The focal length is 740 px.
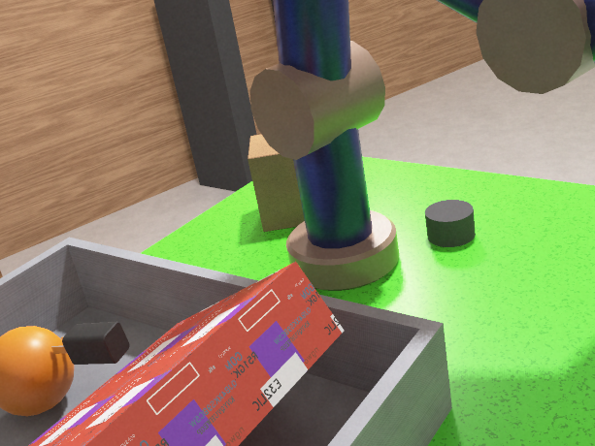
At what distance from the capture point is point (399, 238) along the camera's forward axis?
0.771 meters

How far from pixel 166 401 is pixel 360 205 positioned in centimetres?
34.0

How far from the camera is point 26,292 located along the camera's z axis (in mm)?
689

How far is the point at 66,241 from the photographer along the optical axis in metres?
0.723

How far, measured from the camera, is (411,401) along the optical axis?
1.566 ft

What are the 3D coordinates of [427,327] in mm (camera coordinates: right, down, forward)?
(88, 71, 502)

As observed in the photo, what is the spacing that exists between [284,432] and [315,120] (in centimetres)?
25.0

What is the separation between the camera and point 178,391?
1.329 ft

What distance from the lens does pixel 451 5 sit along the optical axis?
1.744 feet

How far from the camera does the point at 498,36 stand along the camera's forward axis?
20.08 inches

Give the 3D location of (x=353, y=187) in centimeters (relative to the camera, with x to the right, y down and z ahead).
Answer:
(5.2, -3.3, 68.0)

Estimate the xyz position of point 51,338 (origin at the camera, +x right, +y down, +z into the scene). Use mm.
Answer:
(-195, 92, 596)

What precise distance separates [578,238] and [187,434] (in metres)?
0.463

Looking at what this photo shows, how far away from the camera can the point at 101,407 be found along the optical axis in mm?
447

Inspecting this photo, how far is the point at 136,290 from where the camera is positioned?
685 mm

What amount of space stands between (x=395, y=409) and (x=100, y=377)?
11.47 inches
